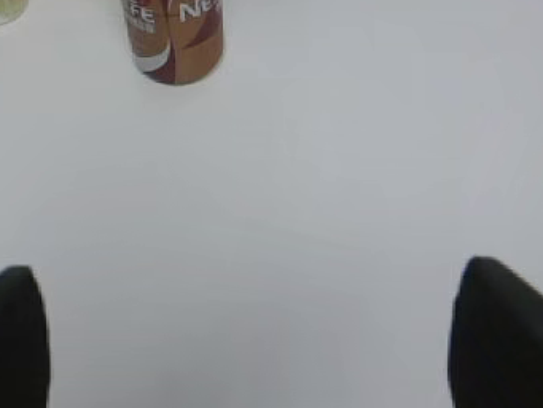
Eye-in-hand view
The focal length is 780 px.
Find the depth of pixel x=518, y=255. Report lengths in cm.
38.5cm.
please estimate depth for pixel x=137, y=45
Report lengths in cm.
43.3cm.
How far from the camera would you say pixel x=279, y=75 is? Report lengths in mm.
455mm.
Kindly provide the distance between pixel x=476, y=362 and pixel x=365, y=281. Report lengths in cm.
26.8cm.
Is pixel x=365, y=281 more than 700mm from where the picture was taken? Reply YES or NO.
NO.
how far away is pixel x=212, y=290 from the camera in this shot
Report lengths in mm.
377mm.
